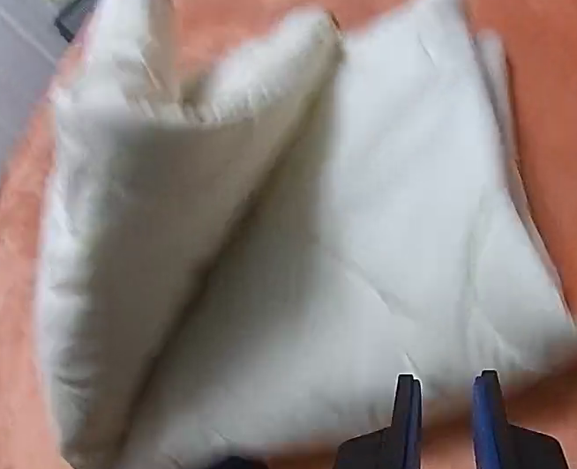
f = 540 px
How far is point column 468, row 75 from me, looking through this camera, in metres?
~0.23 metres
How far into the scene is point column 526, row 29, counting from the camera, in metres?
~0.31 metres
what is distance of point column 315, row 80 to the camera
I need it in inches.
~11 inches
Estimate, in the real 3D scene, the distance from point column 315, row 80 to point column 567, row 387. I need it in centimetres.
~19 centimetres
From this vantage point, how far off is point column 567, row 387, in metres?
~0.19 metres
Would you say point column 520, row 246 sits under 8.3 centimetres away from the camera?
No
